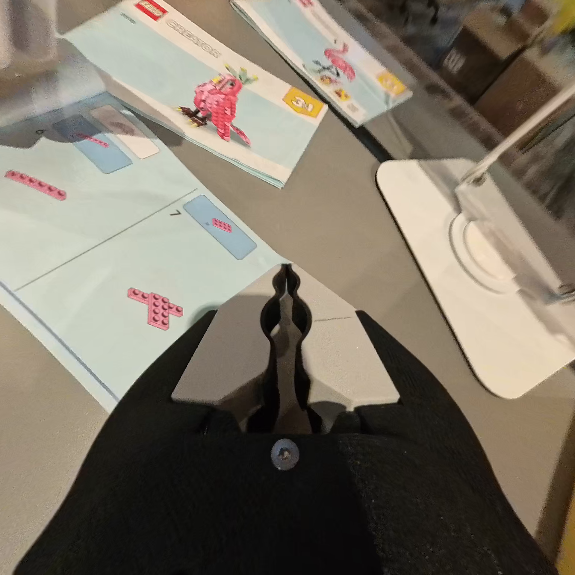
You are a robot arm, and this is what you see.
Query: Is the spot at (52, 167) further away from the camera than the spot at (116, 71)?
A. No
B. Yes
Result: A. No
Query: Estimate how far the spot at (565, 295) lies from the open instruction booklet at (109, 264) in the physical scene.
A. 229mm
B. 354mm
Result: B. 354mm
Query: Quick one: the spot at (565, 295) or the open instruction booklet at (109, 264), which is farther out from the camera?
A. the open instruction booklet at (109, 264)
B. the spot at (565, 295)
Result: B. the spot at (565, 295)
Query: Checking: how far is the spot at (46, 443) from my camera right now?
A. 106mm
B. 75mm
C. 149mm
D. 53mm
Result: A. 106mm
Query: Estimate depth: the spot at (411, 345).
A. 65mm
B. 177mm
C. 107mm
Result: B. 177mm
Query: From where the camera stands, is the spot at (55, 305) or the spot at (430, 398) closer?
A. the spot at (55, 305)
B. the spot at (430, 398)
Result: B. the spot at (430, 398)
